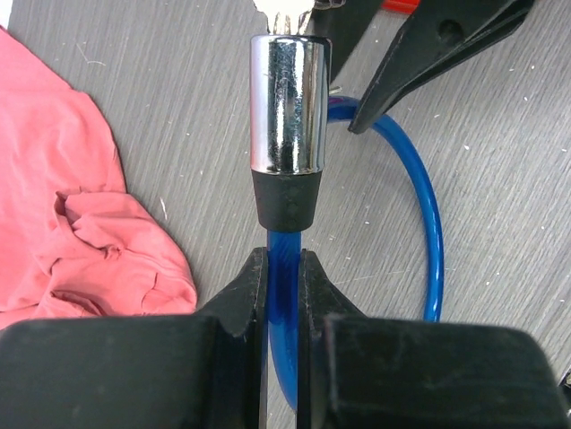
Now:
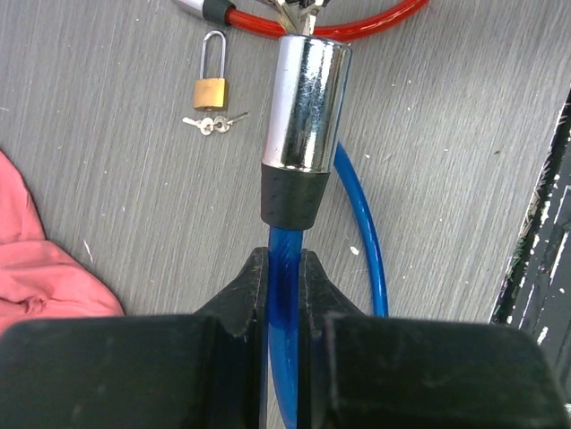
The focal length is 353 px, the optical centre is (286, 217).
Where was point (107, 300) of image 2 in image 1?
[177, 258]
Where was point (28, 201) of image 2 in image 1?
[114, 154]
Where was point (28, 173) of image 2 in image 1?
[116, 127]
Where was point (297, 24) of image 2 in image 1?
moved
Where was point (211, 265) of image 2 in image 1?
hidden
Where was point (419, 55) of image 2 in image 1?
[551, 35]
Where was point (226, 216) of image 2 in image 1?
hidden
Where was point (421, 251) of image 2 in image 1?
[513, 259]
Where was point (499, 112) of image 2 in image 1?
out of view
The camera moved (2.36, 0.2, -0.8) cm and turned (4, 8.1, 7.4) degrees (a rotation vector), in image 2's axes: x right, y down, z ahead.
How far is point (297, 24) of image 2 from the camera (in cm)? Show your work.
Match in image 1: it moved, so can't triangulate
Depth by eye ≈ 11.2 cm
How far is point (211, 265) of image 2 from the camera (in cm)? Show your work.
Match in image 1: hidden, so can't triangulate
Depth by eye ≈ 32.8 cm
